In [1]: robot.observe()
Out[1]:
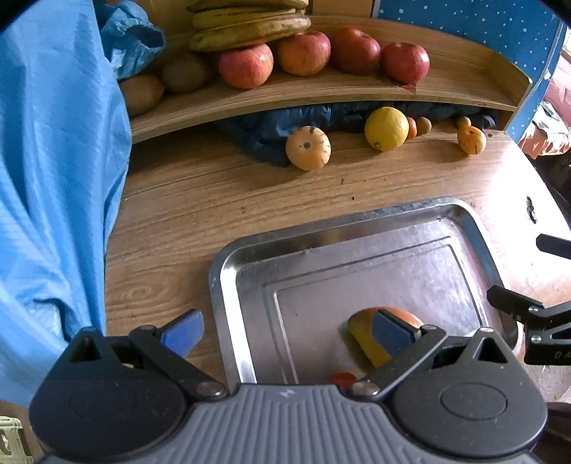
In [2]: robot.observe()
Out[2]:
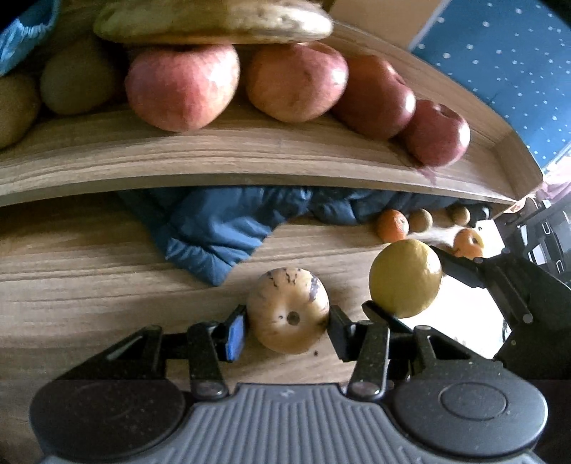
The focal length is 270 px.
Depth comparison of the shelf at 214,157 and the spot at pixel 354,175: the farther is the spot at pixel 354,175.
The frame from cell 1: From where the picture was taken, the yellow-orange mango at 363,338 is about twenty centimetres away.
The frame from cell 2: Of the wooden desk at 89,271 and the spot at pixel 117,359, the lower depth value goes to the spot at pixel 117,359.
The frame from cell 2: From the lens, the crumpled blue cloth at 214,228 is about sixteen centimetres away.
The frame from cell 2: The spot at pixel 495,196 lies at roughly twenty-seven centimetres from the camera.
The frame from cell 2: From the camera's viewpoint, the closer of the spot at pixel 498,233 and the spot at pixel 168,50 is the spot at pixel 168,50.
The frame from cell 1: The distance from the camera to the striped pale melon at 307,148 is twenty-seven centimetres.
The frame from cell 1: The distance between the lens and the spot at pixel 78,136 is seventeen centimetres.
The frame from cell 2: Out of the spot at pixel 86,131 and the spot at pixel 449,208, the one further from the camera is the spot at pixel 449,208.
